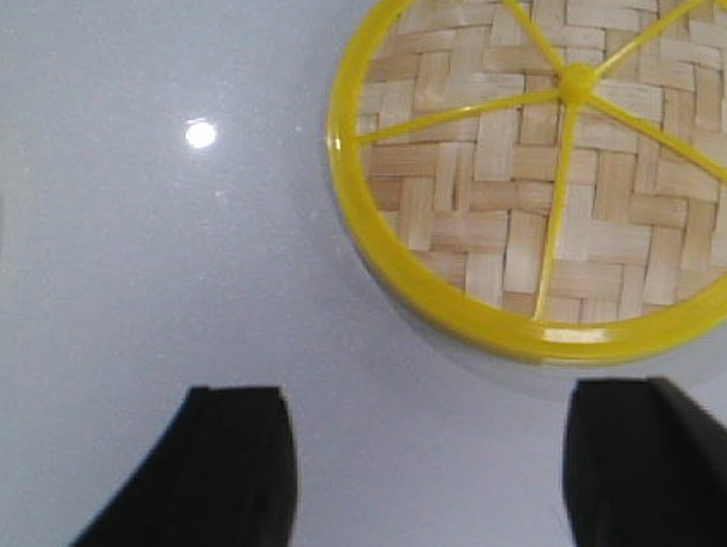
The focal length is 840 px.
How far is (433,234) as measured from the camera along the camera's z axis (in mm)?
359

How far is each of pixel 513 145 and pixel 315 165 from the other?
0.320 feet

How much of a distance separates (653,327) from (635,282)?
0.019m

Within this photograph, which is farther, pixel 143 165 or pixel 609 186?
pixel 143 165

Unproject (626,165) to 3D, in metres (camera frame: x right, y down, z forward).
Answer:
(0.112, -0.045, 0.352)

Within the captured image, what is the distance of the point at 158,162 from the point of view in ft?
1.333

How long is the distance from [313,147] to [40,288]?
13.8 cm

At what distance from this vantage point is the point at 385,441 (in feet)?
1.172

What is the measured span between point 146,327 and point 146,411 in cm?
3.7

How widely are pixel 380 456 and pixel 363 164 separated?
0.412 feet

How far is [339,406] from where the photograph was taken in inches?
14.30

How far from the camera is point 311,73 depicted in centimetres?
41.8

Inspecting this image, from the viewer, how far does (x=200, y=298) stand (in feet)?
1.256

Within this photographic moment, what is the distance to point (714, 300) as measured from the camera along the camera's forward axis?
1.134 ft

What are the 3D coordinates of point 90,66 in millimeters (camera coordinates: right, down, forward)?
(-136, -103, 426)

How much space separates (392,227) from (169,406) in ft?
0.396

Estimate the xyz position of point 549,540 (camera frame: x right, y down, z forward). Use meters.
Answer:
(0.074, 0.105, 0.341)

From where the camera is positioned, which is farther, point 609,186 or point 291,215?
point 291,215

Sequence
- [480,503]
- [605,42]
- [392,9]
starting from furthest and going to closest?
[392,9] → [605,42] → [480,503]

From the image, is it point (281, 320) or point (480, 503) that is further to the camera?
point (281, 320)

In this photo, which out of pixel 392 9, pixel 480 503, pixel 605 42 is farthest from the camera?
pixel 392 9

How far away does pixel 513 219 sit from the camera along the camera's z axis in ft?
1.154

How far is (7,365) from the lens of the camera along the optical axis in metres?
0.378
